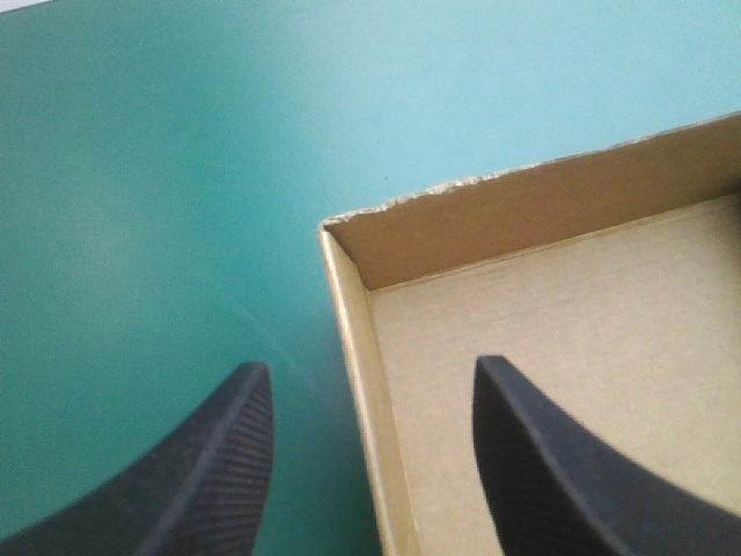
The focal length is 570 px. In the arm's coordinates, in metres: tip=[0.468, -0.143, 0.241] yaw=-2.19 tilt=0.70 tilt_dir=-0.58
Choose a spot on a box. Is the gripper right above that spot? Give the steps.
Box: pixel (585, 266)
Where the gripper would land: (384, 426)
Error right in the image ≈ 0.103 m
Error up in the image ≈ 0.073 m
Image right, in the arm's axes = (cos(yaw), sin(yaw)) = (cos(-2.19), sin(-2.19)) = (-0.580, -0.814)
Image up, in the arm's axes = (-sin(yaw), cos(yaw)) = (0.814, -0.580)
Move = error right × image right + error up × image up = 0.103 × (-0.580, -0.814) + 0.073 × (0.814, -0.580) = (0.000, -0.126) m
Goal = tip + move = (0.468, -0.143) + (0.000, -0.126) = (0.468, -0.269) m
Distance to move = √(0.000² + (-0.126)²) = 0.126 m
Lined up (within 0.02 m)? 0.126 ≥ 0.02, so no
